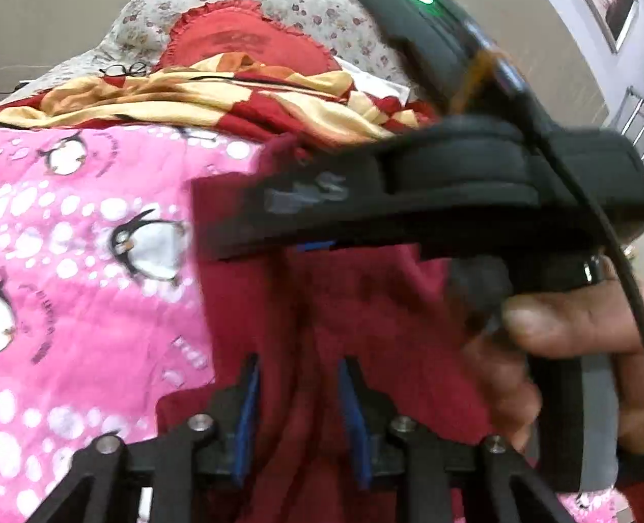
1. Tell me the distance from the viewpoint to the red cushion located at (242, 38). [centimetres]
It's 50.6 cm away.
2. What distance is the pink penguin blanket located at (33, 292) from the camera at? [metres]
About 0.119 m from the camera.
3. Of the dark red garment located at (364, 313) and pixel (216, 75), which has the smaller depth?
The dark red garment located at (364, 313).
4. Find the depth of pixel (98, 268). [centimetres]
I'd say 15.4 cm.
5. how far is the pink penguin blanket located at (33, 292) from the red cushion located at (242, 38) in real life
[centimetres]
Looks like 61.4 cm.
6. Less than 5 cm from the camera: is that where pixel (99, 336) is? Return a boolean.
False
